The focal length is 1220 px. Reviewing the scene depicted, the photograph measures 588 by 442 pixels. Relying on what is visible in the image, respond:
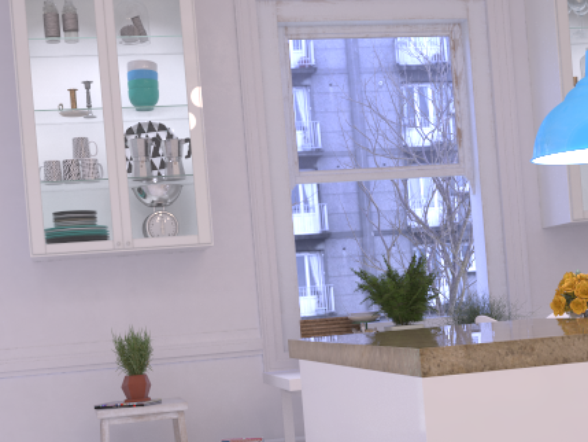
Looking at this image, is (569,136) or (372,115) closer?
(569,136)

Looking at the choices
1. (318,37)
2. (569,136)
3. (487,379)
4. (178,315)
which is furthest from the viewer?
(318,37)

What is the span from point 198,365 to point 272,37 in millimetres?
1699

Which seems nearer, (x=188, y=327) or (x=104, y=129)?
(x=104, y=129)

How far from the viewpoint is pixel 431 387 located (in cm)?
186

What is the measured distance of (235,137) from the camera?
243 inches

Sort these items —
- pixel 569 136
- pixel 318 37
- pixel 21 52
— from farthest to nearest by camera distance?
pixel 318 37
pixel 21 52
pixel 569 136

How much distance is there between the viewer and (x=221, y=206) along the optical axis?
613cm

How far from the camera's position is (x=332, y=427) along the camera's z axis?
8.33 ft

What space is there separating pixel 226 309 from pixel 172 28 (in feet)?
4.54

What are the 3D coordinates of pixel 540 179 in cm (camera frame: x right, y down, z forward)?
(131, -22, 641)

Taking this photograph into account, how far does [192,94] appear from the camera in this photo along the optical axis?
5753 mm

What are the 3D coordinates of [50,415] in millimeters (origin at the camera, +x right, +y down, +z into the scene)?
(-1169, 935, 5899)

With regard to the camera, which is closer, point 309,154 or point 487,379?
point 487,379

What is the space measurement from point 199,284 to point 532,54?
2135 millimetres

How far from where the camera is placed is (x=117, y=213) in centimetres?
564

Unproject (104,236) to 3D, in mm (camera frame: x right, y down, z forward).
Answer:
(-855, 76, 5626)

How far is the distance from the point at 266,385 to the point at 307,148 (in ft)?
4.09

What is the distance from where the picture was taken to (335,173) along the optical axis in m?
6.39

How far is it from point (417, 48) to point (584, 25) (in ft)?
2.97

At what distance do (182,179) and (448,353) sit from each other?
155 inches

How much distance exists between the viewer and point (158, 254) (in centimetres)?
606

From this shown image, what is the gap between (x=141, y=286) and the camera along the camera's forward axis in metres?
6.03
